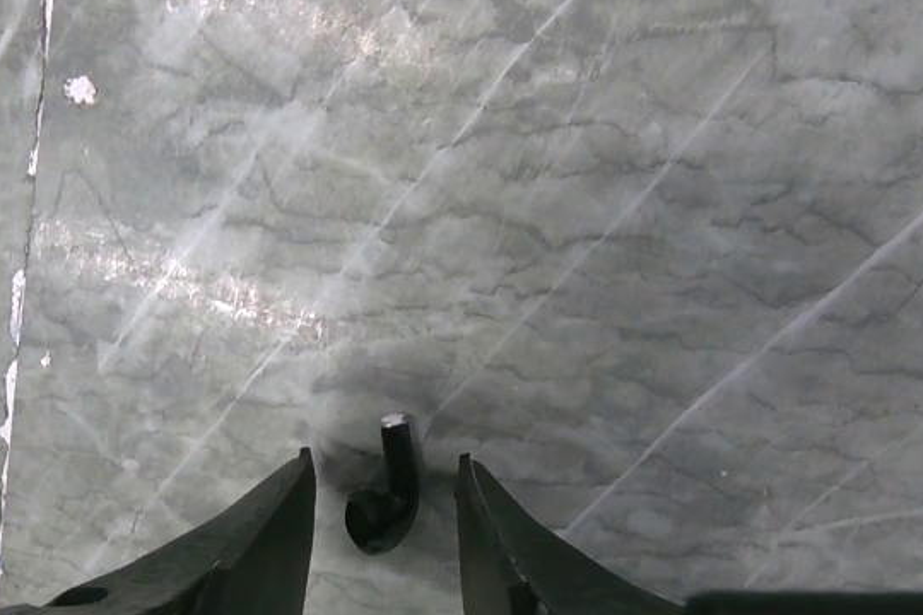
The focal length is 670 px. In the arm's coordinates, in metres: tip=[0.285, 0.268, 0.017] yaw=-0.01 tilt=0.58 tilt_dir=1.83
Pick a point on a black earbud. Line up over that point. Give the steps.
Black earbud: at (382, 516)
Spot straight below the gripper: (385, 471)
Gap right in the image ≈ 0.000 m
Gap up in the image ≈ -0.009 m
Image right, in the arm's axes = (cos(yaw), sin(yaw)) = (cos(-0.01), sin(-0.01)) = (1.000, -0.010)
Image up, in the arm's axes = (-sin(yaw), cos(yaw)) = (0.010, 1.000)
Move = gap right * image right + gap up * image up = 0.000 * (1.000, -0.010) + (-0.009) * (0.010, 1.000) = (0.000, -0.009) m
Target = tip + move = (0.285, 0.268) + (0.000, -0.009) = (0.285, 0.259) m
Distance to move = sqrt(0.000^2 + (-0.009)^2) = 0.009 m
Lined up before the move (within 0.02 m)? 0.009 < 0.02, so yes
